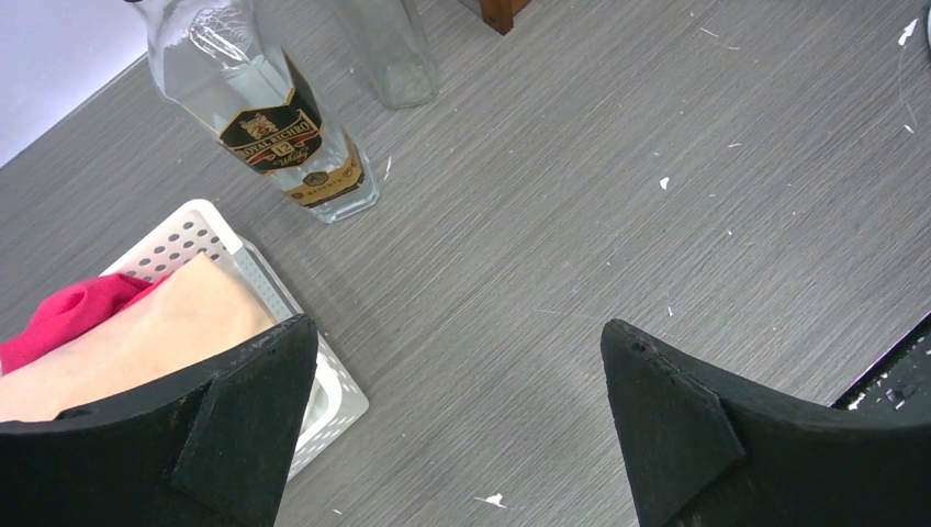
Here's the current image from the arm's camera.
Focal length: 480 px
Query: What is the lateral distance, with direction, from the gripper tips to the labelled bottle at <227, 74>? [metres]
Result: 0.126 left
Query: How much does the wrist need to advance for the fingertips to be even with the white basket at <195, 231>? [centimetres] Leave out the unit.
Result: 18.7
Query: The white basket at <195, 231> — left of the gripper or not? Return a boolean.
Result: True
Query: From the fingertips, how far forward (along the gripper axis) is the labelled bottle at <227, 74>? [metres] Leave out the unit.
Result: 0.161
